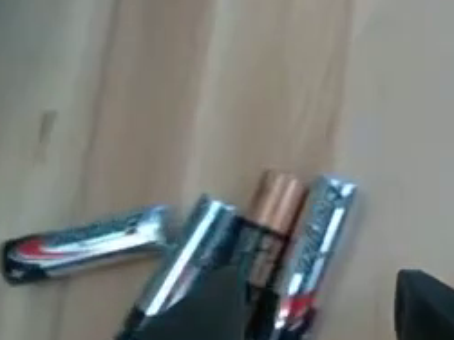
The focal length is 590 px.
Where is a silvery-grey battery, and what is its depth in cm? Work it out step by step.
Location: (46, 255)
Edge pixels: (0, 265), (167, 227)
Size in the image = √((167 - 0)² + (265 - 227)²) = 171 px
Real size ≈ 5.0 cm
Depth = focal length × real size / size in the image = 590 × 5.0 / 171 = 17.3 cm
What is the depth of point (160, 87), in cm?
18.4
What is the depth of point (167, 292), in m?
0.157
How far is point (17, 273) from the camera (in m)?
0.167
